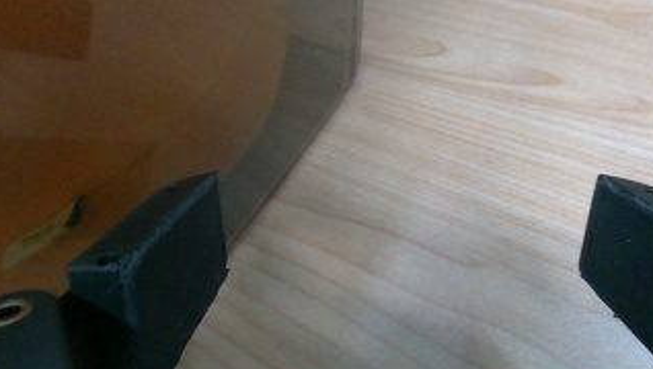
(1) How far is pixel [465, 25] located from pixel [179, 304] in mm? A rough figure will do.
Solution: 182
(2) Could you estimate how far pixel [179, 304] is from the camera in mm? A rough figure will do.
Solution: 78
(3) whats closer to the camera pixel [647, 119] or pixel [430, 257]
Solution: pixel [430, 257]
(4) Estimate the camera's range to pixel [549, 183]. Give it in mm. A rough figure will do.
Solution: 148
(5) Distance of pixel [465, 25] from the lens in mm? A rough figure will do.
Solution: 204
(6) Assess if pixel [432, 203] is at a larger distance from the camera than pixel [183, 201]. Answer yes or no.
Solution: Yes
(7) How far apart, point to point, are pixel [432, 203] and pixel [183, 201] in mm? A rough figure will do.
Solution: 91
